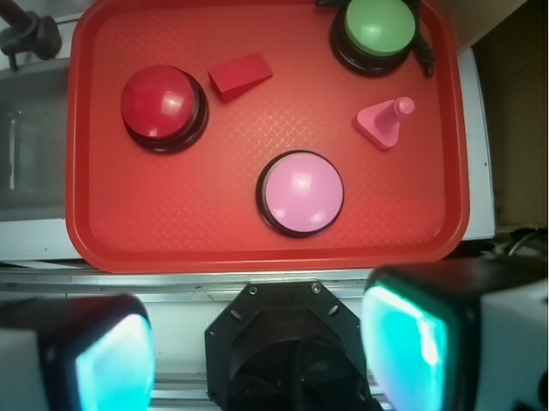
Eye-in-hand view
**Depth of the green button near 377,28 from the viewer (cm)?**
about 26.1 cm

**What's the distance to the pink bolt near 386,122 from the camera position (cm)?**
about 25.8 cm

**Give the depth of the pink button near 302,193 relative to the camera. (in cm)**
about 25.1 cm

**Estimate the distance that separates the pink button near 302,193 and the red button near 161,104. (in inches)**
about 5.8 in

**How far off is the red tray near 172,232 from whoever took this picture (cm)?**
about 28.1 cm

